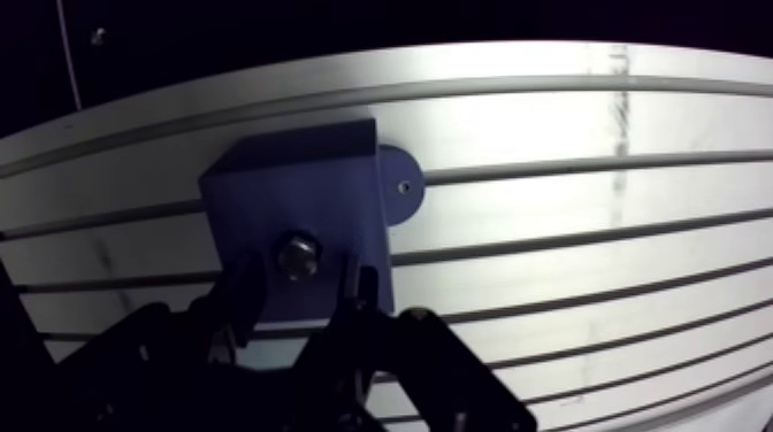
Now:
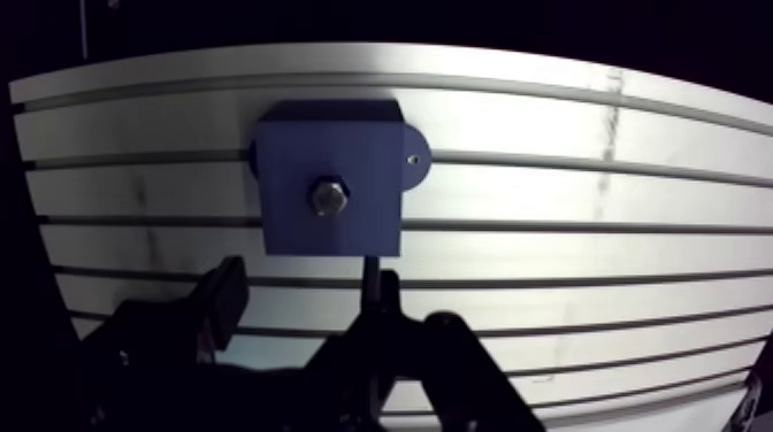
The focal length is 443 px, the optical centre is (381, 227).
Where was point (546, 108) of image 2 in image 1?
[541, 104]
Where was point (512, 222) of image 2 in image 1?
[517, 241]
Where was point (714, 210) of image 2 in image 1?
[748, 194]
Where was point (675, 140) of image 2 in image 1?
[697, 121]
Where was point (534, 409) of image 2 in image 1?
[565, 431]
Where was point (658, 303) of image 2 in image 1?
[693, 305]
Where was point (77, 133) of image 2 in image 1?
[33, 200]
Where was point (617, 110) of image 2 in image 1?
[626, 95]
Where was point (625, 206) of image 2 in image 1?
[646, 205]
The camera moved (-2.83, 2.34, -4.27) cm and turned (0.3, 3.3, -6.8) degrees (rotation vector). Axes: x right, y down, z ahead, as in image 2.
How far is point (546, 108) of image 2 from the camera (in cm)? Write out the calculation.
Match in image 1: (541, 104)
Lens distortion: too large to triangulate
Depth ~ 27.3 cm
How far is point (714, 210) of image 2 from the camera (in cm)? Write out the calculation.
Match in image 1: (748, 194)
Lens distortion: too large to triangulate
Depth ~ 30.7 cm
